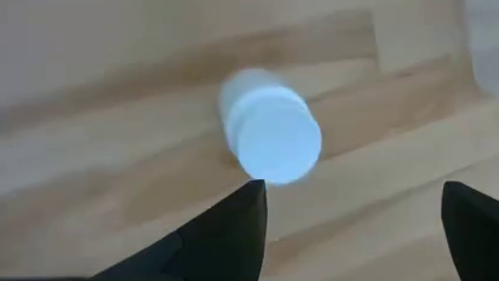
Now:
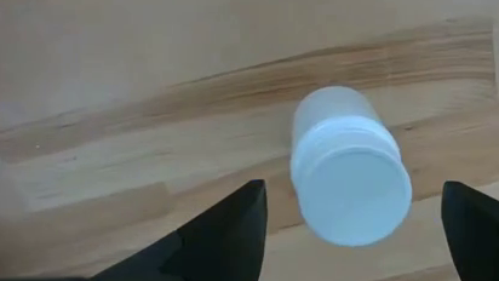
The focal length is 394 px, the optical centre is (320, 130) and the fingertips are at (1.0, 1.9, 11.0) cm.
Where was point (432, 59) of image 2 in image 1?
[327, 44]
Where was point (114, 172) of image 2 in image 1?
[54, 157]
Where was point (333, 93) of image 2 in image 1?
[251, 73]
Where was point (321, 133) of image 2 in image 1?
[250, 101]
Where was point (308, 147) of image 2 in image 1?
[239, 112]
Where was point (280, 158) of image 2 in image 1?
[211, 132]
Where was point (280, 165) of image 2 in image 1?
[210, 138]
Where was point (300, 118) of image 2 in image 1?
[227, 94]
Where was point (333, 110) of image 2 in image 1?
[256, 84]
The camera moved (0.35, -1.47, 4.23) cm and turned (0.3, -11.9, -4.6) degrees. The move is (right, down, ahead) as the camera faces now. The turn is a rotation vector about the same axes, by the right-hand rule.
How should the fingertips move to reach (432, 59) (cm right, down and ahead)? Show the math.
In image 1: (327, 44)
Lens distortion: small
With the camera's turn undone = (327, 44) rotated by (-0.3, 11.9, 4.6) degrees = (417, 48)
Parallax in x = 417 - 432 = -15 px
Pixels from centre = 417 - 320 = 97 px
Depth = (focal length * move right - pixels from centre * move ahead) / parallax = (394 * 0.35 - 97 * 4.23) / (-15) = (137.9 - 410.31) / (-15) = -272.41 / (-15) = 18.2 cm
Right of the camera = (x - centre x) * depth / focal length = (432 - 320) * 18.2 / 394 = 5.2 cm
Down from the camera = (y - centre y) * depth / focal length = (59 - 130) * 18.2 / 394 = -3.3 cm
Offset = (right, down, depth) - fingertips = (5.2, -3.3, 18.2) - (1.0, 1.9, 11.0) = (4.2, -5.2, 7.2) cm
Between the fingers? no
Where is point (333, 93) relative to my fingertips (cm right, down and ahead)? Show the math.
In image 1: (251, 73)
Lens distortion: small
With the camera's turn undone = (251, 73) rotated by (-0.3, 11.9, 4.6) degrees = (338, 74)
Parallax in y = 74 - 93 = -19 px
Pixels from centre = 74 - 130 = -56 px
Depth = (focal length * move down - pixels from centre * move ahead) / parallax = (394 * (-1.47) - (-56) * 4.23) / (-19) = (-579.18 - (-236.88)) / (-19) = -342.3 / (-19) = 18.0 cm
Right of the camera = (x - centre x) * depth / focal length = (333 - 320) * 18.0 / 394 = 0.6 cm
Down from the camera = (y - centre y) * depth / focal length = (93 - 130) * 18.0 / 394 = -1.7 cm
Offset = (right, down, depth) - fingertips = (0.6, -1.7, 18.0) - (1.0, 1.9, 11.0) = (-0.4, -3.6, 7.0) cm
Between the fingers? no
